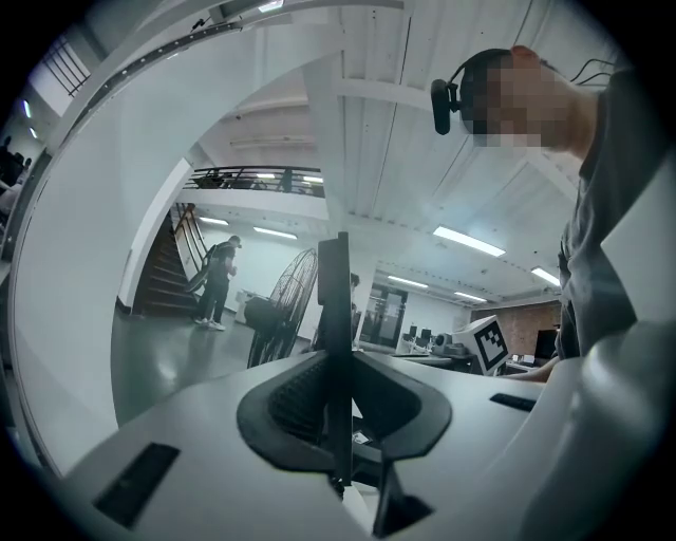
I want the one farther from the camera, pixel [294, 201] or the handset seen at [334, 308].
Pixel [294, 201]

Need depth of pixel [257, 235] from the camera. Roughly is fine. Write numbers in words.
Three hundred eighty-nine centimetres

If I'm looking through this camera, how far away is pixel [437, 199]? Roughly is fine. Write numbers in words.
One hundred eighty-six centimetres

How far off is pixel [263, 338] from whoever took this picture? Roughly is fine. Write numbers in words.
Sixty-seven centimetres

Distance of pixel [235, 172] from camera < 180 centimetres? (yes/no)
No

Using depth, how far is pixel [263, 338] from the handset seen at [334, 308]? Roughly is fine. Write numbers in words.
Seventy-two centimetres

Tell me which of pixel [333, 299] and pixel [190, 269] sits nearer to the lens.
Pixel [333, 299]

